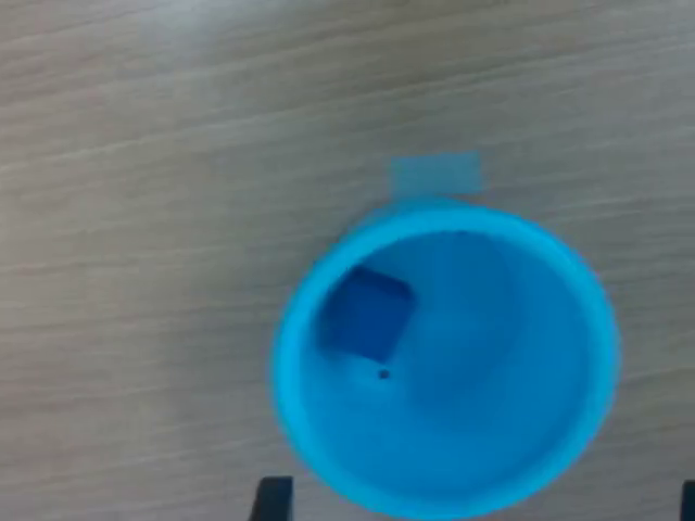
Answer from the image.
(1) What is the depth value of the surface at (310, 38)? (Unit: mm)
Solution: 243
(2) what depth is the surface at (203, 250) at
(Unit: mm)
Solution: 264
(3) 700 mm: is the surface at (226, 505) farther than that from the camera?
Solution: no
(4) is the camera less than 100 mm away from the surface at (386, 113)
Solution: no
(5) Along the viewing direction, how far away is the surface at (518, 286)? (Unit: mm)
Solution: 251
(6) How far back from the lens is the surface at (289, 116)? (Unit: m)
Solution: 0.250
